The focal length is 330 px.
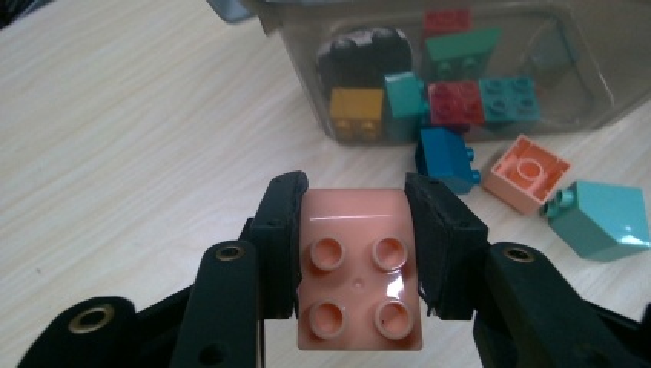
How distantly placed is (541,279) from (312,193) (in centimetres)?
5.9

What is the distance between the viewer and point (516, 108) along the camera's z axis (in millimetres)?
185

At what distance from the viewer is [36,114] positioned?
29.2 cm

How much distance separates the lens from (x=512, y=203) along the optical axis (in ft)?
0.643

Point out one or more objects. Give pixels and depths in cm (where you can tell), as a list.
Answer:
- clear bin (492, 46)
- wooden table (138, 138): 26.4 cm
- pink brick (358, 269): 9.0 cm

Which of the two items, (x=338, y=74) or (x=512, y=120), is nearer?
(x=338, y=74)

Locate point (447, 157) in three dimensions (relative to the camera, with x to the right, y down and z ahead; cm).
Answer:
(6.9, -1.5, 18.8)

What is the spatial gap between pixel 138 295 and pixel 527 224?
0.798 ft

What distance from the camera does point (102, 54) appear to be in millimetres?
314

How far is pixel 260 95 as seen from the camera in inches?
10.45

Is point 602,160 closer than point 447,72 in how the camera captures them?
No

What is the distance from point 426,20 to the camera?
127 mm

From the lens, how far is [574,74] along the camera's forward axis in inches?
6.21

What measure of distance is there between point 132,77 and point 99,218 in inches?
5.24

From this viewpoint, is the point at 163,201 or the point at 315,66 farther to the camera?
the point at 163,201

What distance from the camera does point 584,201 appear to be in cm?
16.8

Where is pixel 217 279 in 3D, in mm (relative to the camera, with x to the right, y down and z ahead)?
(-20, 18, 62)

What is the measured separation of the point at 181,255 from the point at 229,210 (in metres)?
0.042
